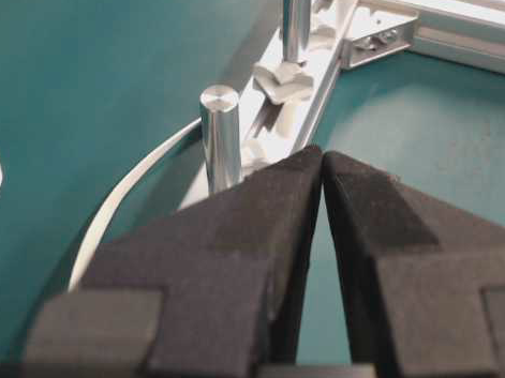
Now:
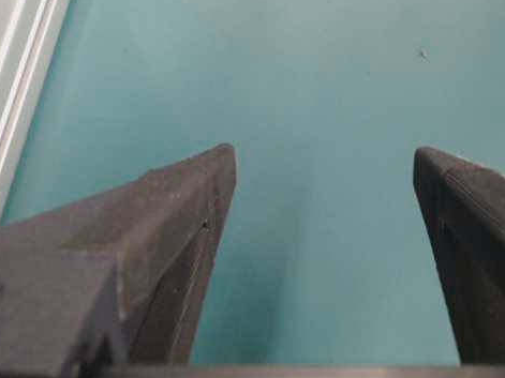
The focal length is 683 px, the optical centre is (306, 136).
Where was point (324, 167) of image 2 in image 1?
out of view
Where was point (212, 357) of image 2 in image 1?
out of view
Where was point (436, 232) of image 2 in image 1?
on the gripper
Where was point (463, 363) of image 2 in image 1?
on the gripper
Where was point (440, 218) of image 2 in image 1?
on the gripper
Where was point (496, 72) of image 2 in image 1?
out of view
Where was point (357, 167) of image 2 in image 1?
out of view
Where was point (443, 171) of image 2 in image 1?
on the gripper
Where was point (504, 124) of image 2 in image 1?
out of view
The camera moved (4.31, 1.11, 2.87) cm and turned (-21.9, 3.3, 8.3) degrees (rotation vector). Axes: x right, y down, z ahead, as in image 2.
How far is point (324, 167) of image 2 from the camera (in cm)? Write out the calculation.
Match in image 1: out of view, so can't triangulate
Depth by eye ≈ 21.4 cm
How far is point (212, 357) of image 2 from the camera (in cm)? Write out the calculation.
Match in image 1: out of view, so can't triangulate
Depth by eye ≈ 19.3 cm
